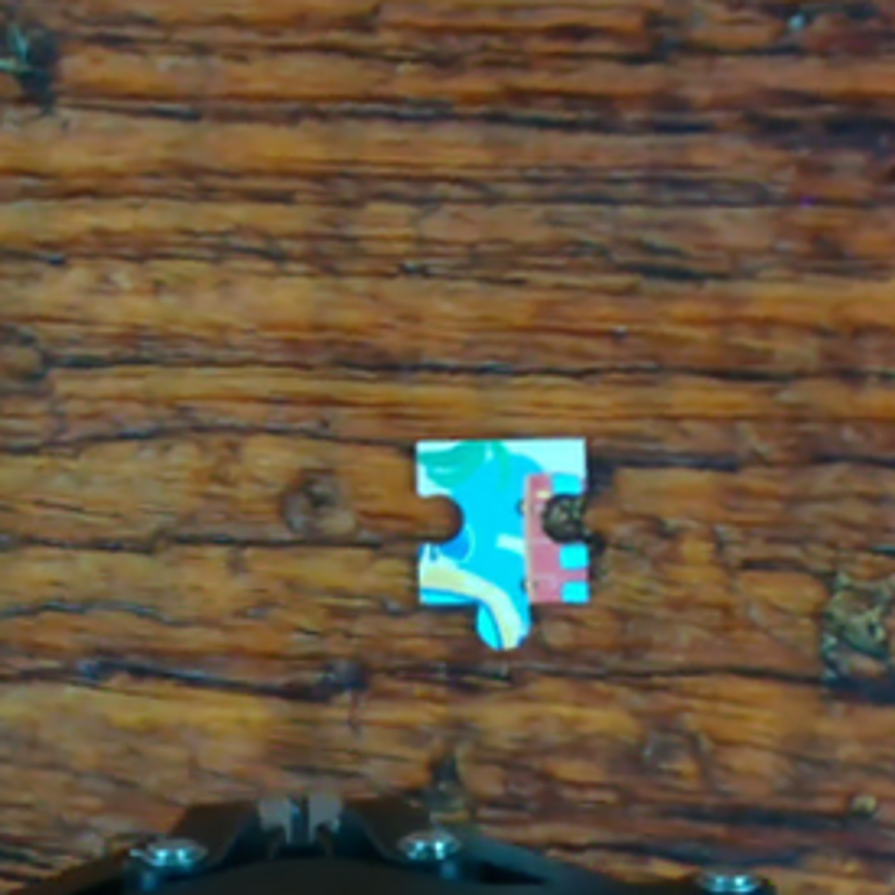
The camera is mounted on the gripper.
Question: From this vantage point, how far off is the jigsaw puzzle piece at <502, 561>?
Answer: About 36.1 cm.

